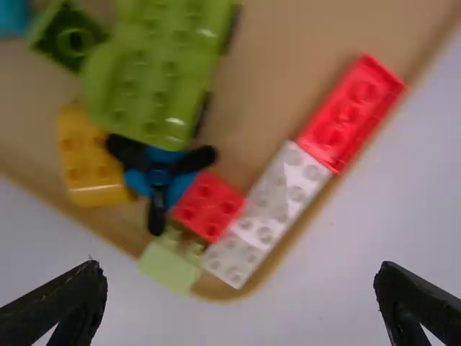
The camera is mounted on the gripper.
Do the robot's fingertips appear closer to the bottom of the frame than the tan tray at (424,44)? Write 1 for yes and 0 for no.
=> 1.
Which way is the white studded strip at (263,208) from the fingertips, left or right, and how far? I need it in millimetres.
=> About 15 mm right.
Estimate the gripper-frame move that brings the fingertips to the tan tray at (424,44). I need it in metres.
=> Go 0.115 m right, 0.070 m up and 0.118 m forward.
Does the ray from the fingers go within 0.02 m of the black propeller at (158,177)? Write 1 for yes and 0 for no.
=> 0
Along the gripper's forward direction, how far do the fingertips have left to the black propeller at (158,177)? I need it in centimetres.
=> Around 6.4 cm forward.
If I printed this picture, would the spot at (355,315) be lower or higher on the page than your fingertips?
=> The spot at (355,315) is lower in the picture.
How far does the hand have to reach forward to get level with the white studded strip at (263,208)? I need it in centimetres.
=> 7.3 cm.
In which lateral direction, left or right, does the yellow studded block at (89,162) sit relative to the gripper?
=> Left, that's it.
